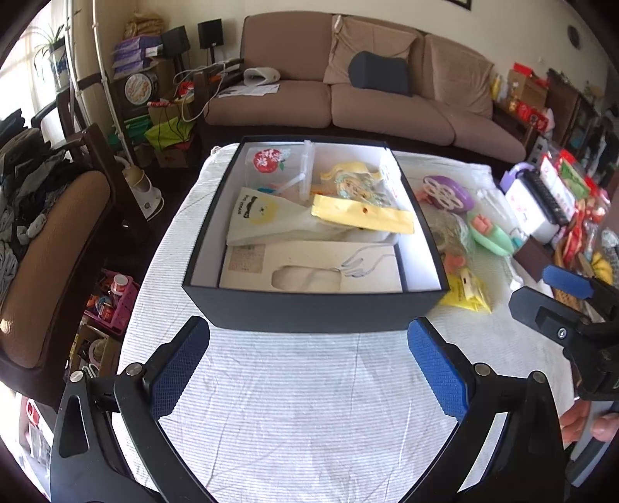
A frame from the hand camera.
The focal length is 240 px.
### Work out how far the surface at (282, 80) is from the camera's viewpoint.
1.173 m

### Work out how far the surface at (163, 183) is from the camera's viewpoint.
1.179 m

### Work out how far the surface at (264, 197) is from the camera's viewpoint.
0.391 m

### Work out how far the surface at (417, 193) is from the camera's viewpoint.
0.502 m

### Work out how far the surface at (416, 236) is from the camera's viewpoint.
0.308 m

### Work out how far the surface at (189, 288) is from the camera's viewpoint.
0.217 m

